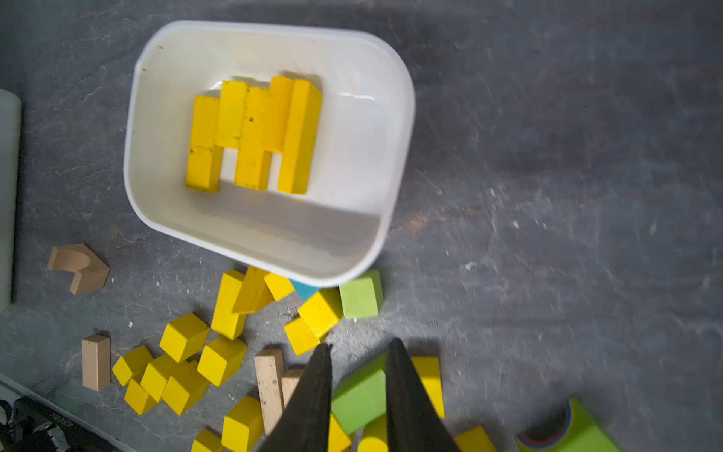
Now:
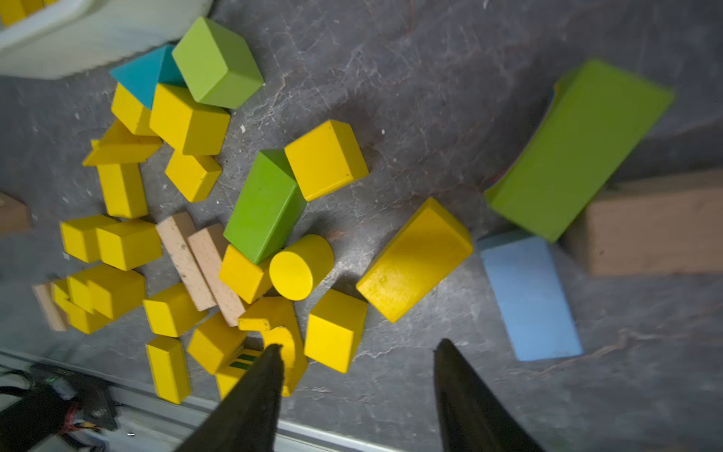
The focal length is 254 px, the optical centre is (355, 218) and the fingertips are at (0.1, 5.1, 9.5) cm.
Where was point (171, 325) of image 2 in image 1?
[245, 447]
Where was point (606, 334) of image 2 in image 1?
out of view
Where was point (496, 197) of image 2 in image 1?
out of view
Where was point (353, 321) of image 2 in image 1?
out of view
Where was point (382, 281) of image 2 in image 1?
out of view
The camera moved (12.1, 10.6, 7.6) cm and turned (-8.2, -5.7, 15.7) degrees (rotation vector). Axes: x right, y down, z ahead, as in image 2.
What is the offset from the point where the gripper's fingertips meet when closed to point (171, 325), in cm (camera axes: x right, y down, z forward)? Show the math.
Same point in image 1: (245, 447)
Lens distortion: small
With the camera's turn undone = (245, 447) rotated by (8.2, 5.7, -15.7) degrees = (336, 399)
Disparity in x = 336 - 171 = 165 px
Pixels from centre = 336 - 355 = -19 px
Depth = (focal length * move right - pixels from centre * move ahead) / disparity = (254 * 12.1 - (-19) * 7.6) / 165 = (3073.4 - (-144.4)) / 165 = 3217.8 / 165 = 19.5 cm
Right of the camera ~ -14.1 cm
Down from the camera ~ 7.7 cm
Offset = (right, down, depth) - fingertips = (-14.1, 7.7, 19.5) - (0.1, 5.1, 9.5) = (-14.2, 2.6, 10.0) cm
Is that point where the fingertips would close? no
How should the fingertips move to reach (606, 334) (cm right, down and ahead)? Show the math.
Same point in image 1: out of view, so can't triangulate
Estimated depth ~ 13.0 cm
Right of the camera ~ 12.9 cm
Down from the camera ~ 5.6 cm
Offset = (right, down, depth) - fingertips = (12.9, 5.6, 13.0) - (0.1, 5.1, 9.5) = (12.8, 0.5, 3.5) cm
Is that point where the fingertips would close? no
